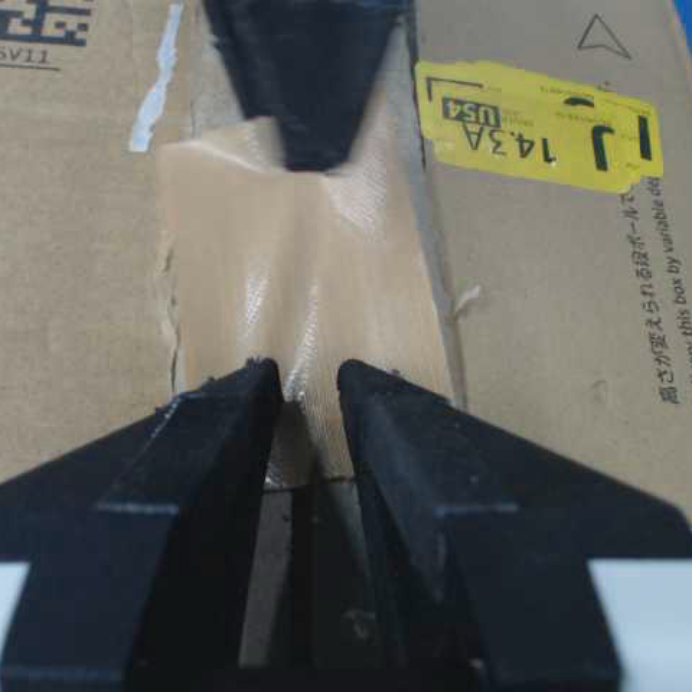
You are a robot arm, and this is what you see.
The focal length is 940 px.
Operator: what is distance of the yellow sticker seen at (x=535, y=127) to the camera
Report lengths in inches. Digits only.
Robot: 8.6
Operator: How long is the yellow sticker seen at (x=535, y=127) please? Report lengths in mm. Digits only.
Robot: 61
